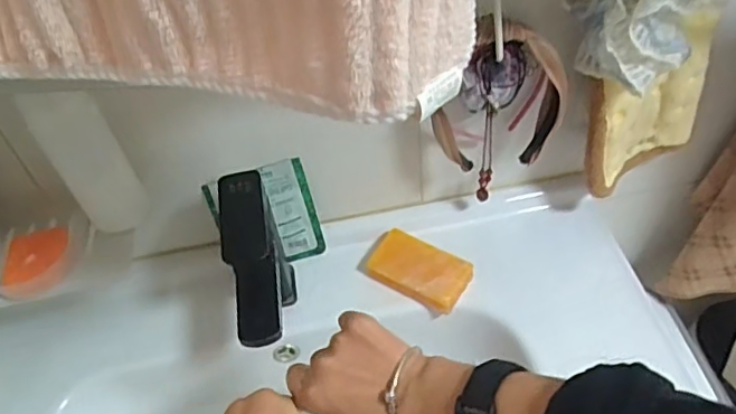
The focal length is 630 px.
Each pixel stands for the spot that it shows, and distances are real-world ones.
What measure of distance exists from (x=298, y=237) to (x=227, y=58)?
45.5 centimetres

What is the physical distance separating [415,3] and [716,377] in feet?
3.045

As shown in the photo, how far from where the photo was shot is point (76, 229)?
62.0 cm

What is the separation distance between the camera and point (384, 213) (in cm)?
74.7

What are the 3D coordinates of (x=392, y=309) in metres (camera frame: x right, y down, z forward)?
(0.028, 0.118, 0.723)

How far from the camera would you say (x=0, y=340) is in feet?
2.102

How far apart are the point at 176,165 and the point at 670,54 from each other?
486mm

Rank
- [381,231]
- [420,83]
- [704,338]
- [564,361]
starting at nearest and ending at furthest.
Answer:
[420,83] < [564,361] < [381,231] < [704,338]

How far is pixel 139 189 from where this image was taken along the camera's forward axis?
0.627 meters

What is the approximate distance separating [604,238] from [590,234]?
1.7 centimetres

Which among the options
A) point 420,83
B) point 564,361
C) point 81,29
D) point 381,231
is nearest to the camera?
point 420,83

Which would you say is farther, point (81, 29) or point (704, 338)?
point (704, 338)

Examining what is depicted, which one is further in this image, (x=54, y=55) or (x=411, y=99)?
(x=54, y=55)

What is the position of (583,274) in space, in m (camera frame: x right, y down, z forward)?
(0.242, 0.076, 0.704)

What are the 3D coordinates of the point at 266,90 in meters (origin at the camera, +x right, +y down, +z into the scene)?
(-0.045, -0.052, 0.281)

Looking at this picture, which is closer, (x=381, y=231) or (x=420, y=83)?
(x=420, y=83)

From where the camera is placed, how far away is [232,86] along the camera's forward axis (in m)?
0.288

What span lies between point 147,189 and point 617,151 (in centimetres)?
50.0

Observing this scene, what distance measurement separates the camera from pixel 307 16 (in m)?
0.249

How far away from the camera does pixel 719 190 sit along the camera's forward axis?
0.770m

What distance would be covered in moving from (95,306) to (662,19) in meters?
0.638

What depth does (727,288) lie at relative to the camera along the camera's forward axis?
815 mm

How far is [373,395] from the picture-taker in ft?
1.446
